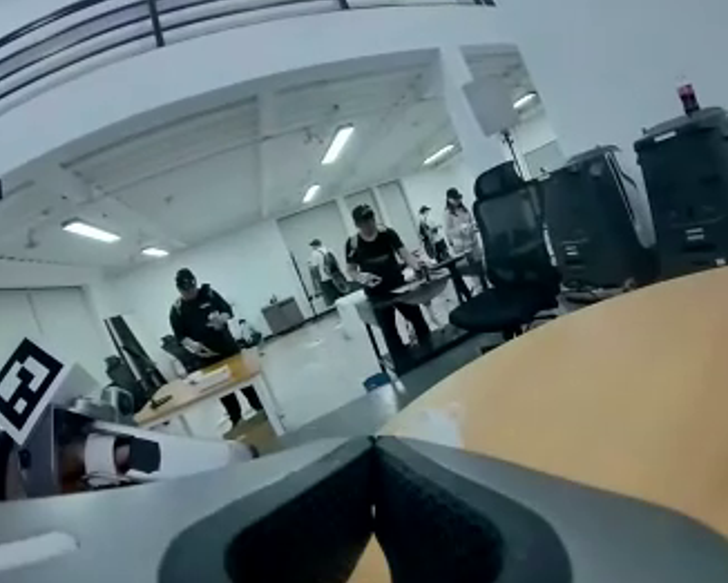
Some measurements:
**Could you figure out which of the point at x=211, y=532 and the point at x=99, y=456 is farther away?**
point at x=99, y=456

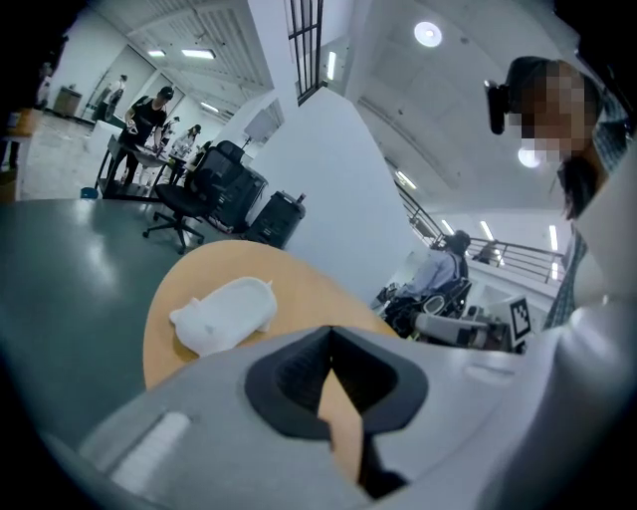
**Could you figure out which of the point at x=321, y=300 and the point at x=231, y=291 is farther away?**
point at x=321, y=300

